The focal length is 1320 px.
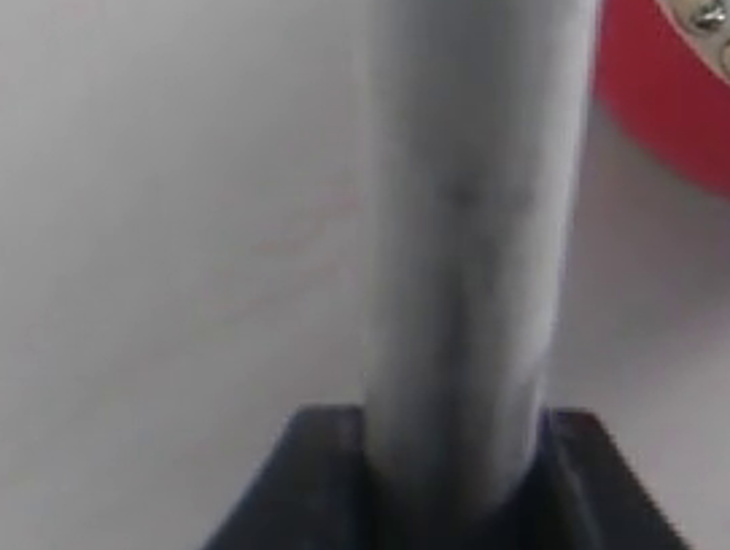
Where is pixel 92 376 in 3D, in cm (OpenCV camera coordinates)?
(-6.6, 2.4, 33.5)

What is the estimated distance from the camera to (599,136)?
33.5 cm

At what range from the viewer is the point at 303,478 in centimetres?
10.2

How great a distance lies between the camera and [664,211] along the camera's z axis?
334 millimetres

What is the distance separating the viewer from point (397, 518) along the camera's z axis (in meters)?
0.11

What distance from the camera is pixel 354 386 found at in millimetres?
333

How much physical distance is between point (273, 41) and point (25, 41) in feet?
0.20

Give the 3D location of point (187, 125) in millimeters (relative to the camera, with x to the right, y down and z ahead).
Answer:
(-45, -38, 338)

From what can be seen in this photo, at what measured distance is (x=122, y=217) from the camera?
1.104 feet

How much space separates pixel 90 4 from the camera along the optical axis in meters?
0.34

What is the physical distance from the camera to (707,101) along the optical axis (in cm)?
25.3

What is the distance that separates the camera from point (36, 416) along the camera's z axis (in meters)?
0.33

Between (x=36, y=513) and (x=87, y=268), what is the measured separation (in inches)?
2.35

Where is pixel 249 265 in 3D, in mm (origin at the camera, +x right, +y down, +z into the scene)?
(-29, -3, 335)
